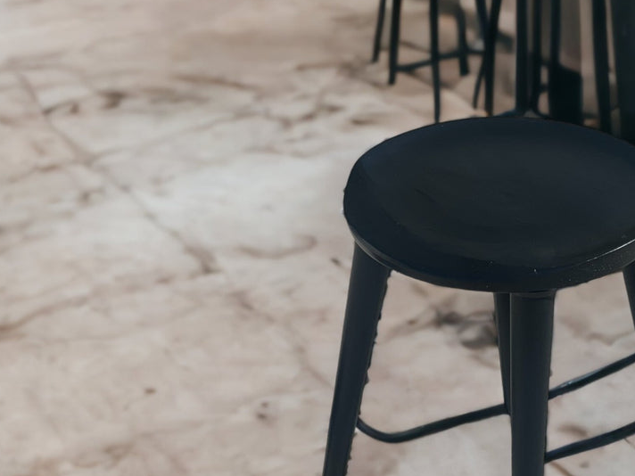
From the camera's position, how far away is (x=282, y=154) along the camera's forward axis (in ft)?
10.2

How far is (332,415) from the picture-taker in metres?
1.66

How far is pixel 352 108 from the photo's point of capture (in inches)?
132

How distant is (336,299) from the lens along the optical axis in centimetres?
240

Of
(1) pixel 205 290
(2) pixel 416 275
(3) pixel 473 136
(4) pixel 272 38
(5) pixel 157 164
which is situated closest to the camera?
(2) pixel 416 275

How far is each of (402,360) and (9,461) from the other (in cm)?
72

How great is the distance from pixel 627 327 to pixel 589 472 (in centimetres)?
46

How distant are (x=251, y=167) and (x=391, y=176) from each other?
1.59 metres

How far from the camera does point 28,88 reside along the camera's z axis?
3676 mm

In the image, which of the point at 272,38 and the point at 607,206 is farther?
the point at 272,38

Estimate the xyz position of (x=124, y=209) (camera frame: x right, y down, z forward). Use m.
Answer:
(-0.48, -0.07, 2.86)

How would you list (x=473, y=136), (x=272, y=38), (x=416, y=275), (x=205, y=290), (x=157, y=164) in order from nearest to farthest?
(x=416, y=275) < (x=473, y=136) < (x=205, y=290) < (x=157, y=164) < (x=272, y=38)

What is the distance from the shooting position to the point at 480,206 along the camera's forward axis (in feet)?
4.53

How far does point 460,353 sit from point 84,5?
282cm

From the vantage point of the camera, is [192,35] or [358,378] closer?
[358,378]

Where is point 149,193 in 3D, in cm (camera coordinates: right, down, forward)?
(-43, -11, 293)

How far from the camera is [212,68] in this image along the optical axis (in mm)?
3749

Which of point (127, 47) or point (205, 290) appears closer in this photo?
point (205, 290)

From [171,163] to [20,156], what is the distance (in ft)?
1.45

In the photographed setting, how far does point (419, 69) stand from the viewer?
3612 mm

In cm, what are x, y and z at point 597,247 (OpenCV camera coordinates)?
(32, 1, 129)

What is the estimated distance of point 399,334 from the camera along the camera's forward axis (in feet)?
7.45

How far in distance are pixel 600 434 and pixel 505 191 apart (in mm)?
580
